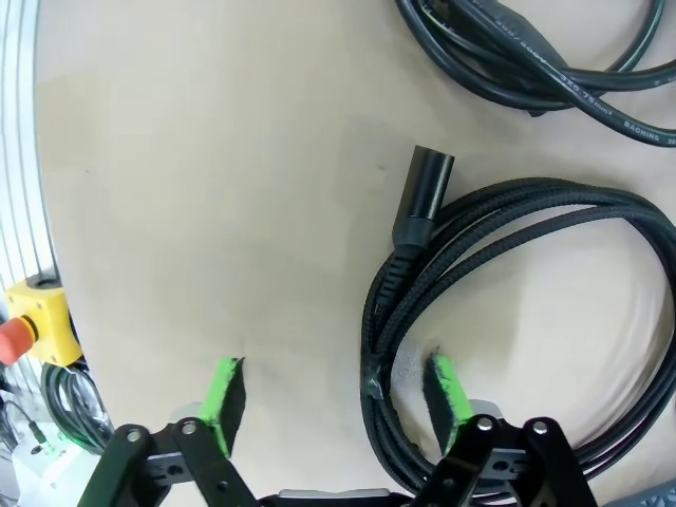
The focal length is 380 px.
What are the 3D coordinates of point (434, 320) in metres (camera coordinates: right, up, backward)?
(0.038, -0.023, -0.145)

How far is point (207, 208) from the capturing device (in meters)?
0.14

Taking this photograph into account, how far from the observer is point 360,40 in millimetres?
116

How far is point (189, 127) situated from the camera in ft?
0.43

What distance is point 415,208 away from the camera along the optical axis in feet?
0.38

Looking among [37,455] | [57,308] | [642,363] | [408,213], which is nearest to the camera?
[408,213]

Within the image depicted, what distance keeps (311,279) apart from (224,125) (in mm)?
66

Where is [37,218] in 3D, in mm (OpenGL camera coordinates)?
(-310, 45, -306)

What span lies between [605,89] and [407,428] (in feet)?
0.52

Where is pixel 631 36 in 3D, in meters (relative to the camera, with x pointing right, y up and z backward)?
(0.118, 0.091, -0.100)

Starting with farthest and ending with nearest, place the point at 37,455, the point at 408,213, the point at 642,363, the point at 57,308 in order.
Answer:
the point at 37,455
the point at 57,308
the point at 642,363
the point at 408,213

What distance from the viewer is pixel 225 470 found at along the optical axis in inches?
3.21

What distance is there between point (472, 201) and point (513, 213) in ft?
0.05

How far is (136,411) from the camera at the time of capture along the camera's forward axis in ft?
0.58

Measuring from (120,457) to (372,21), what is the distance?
155mm

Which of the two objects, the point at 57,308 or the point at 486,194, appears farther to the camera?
the point at 57,308

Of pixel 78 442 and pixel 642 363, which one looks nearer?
pixel 642 363

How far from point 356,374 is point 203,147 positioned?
0.359 feet

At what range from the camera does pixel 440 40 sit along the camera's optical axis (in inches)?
3.97

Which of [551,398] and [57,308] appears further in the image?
[57,308]

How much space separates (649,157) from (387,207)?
11.4 centimetres

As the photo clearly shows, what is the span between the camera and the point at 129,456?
83 millimetres

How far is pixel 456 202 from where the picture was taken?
128mm
